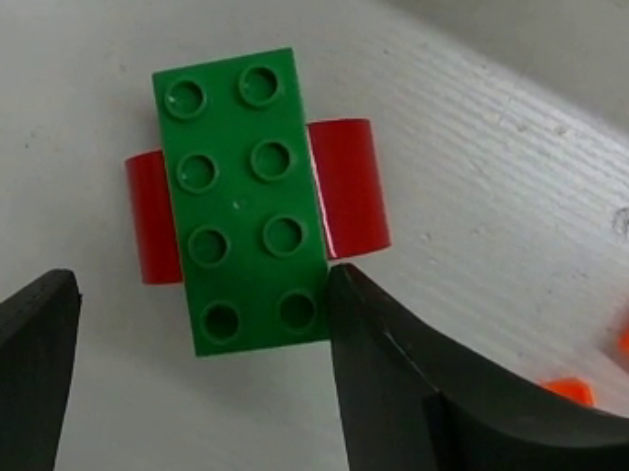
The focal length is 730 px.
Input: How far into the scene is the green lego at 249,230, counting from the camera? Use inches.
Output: 6.0 in
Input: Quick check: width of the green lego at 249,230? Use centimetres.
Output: 3.0 cm
